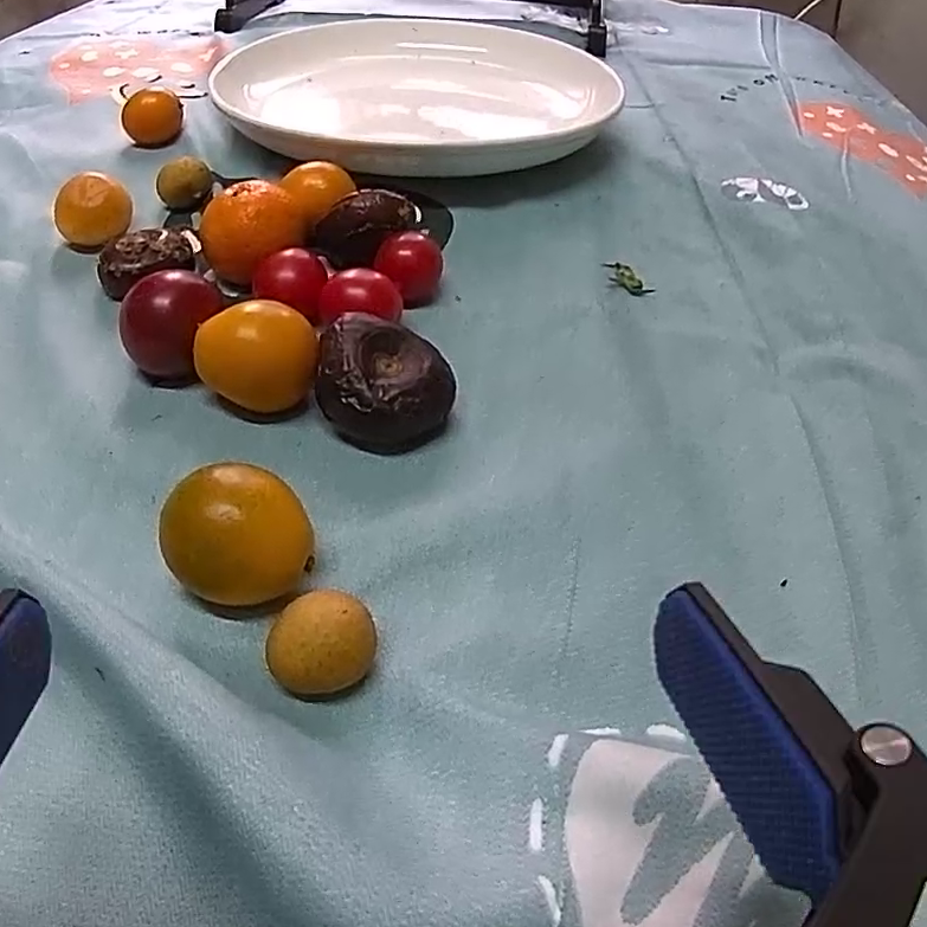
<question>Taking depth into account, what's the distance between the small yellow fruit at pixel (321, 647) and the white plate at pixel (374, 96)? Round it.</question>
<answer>about 15 inches</answer>
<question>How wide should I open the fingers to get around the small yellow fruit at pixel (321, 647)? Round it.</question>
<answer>about 1 inch</answer>
